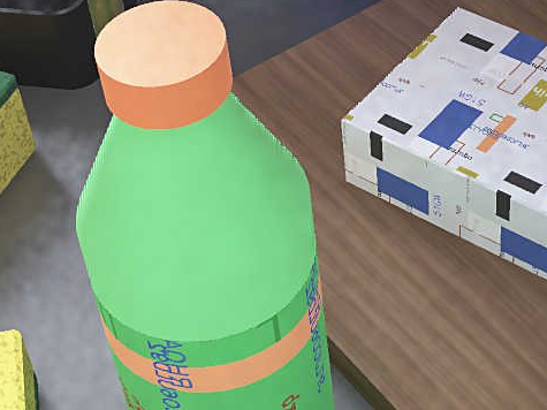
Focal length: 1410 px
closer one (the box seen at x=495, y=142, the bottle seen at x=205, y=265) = The bottle
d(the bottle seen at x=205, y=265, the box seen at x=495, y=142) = 7 in
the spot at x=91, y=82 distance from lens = 23 in
